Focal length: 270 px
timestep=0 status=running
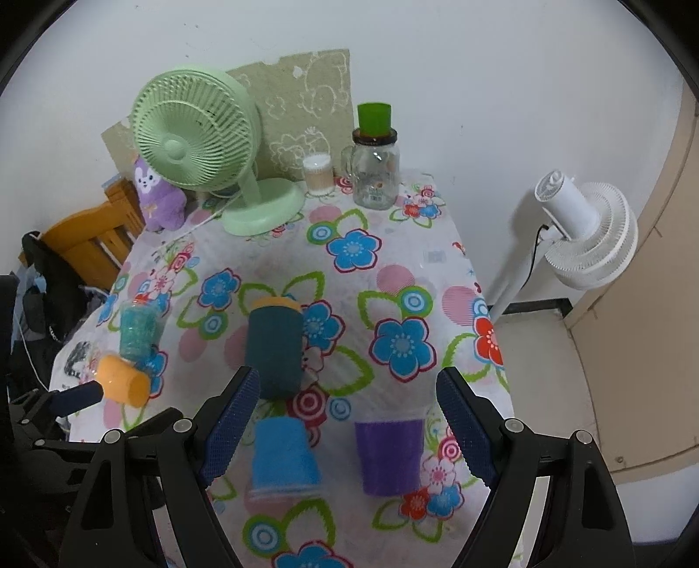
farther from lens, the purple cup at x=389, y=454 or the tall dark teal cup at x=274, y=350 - The tall dark teal cup
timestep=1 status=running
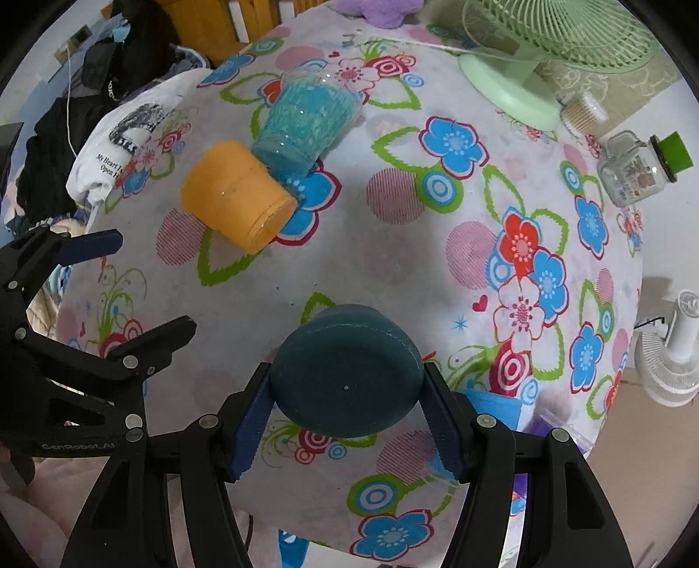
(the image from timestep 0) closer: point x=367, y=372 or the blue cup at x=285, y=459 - The blue cup at x=285, y=459
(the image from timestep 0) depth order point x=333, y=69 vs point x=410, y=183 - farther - Point x=410, y=183
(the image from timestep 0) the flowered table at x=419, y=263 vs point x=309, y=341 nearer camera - Point x=309, y=341
